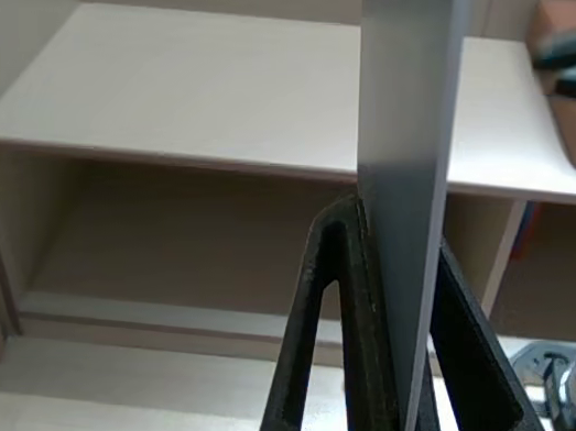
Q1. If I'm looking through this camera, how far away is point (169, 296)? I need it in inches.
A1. 51.2

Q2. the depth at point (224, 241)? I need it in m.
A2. 1.412

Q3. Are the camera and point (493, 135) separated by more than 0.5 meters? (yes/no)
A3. Yes.

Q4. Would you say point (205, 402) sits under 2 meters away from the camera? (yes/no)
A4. Yes.

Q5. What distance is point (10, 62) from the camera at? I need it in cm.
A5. 117.6

